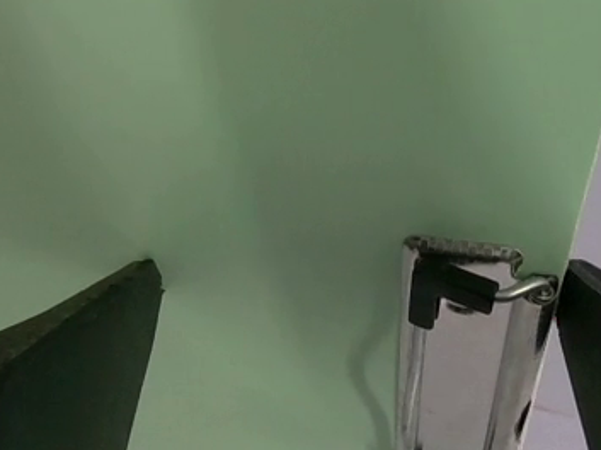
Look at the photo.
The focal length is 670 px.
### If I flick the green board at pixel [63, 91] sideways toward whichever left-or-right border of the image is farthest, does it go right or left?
Right.

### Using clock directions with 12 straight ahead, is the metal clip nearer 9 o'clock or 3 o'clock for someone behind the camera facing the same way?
3 o'clock.

